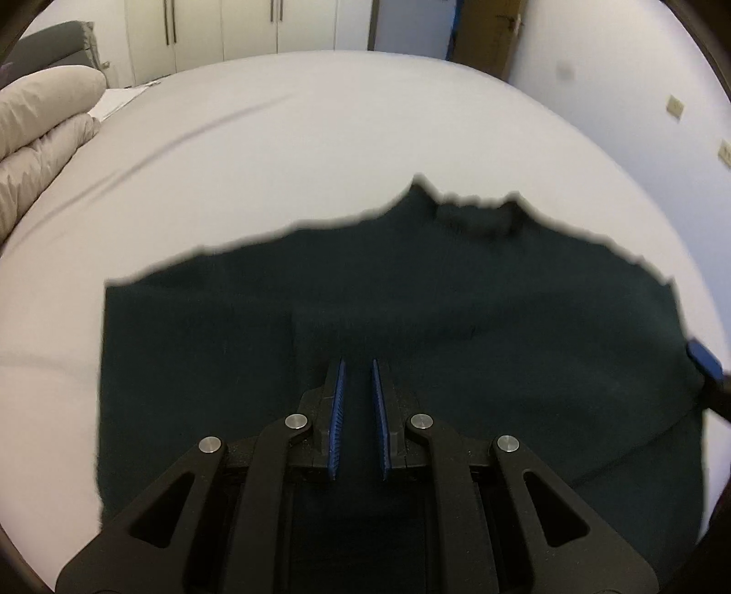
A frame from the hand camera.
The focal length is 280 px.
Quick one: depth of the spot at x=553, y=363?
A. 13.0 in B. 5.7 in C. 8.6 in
B
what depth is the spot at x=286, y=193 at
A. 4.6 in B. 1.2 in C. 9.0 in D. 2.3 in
C
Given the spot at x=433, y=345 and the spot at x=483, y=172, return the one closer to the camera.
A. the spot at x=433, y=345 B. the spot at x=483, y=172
A
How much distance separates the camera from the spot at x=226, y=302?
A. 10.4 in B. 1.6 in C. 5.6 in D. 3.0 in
C
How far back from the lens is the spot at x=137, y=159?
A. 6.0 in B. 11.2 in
B
